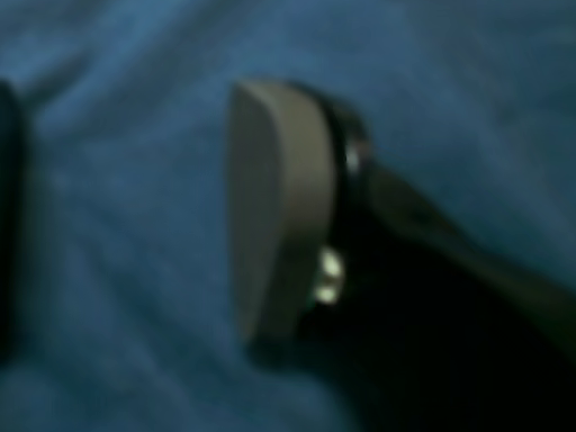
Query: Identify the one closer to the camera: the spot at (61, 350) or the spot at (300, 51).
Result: the spot at (61, 350)
